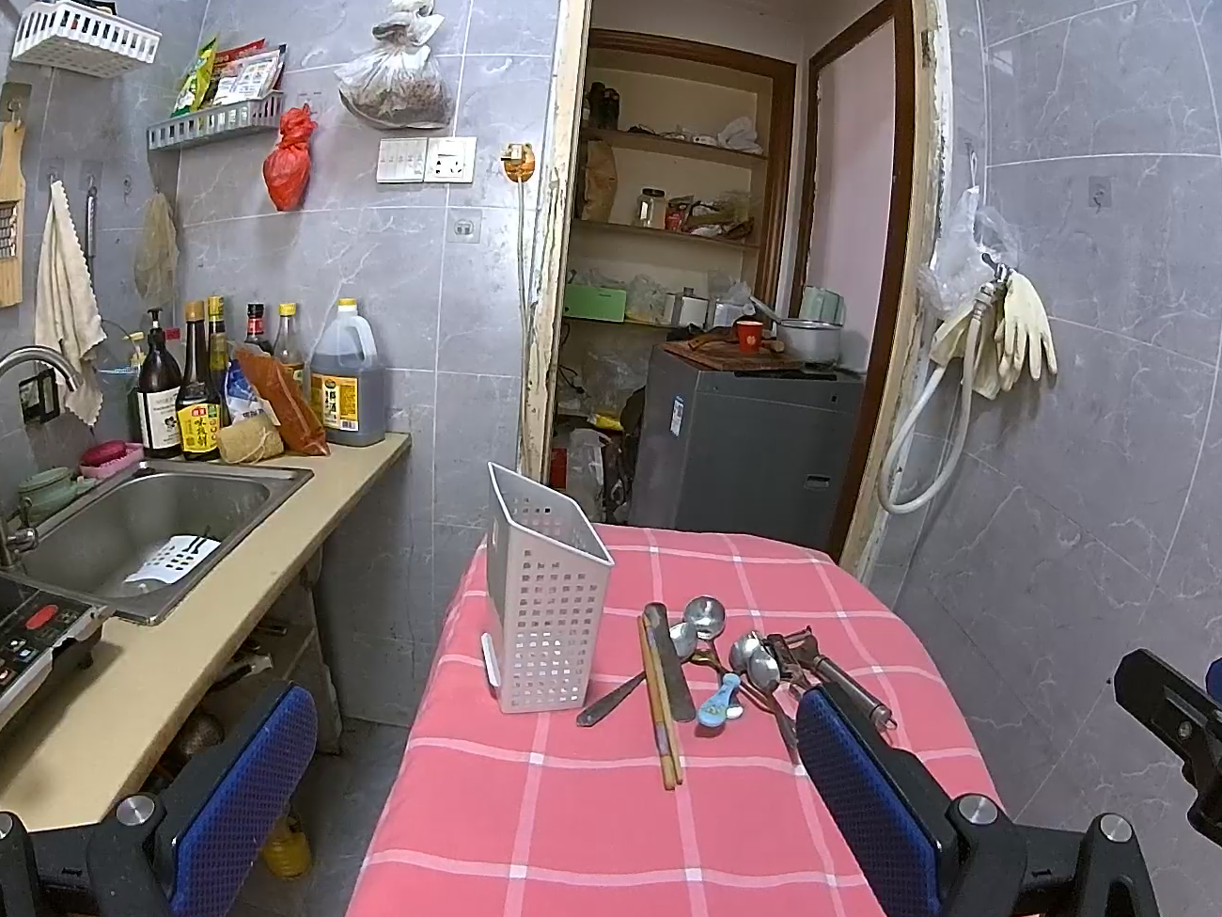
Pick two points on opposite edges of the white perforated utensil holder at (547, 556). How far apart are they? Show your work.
Physical span ~ 18.2 cm
Edges: (544, 711), (552, 489)
Span in the image = sqrt((552 - 544)**2 + (711 - 489)**2) = 222 px
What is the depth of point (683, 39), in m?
1.601
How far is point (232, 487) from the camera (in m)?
0.790
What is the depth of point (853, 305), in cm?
146.4
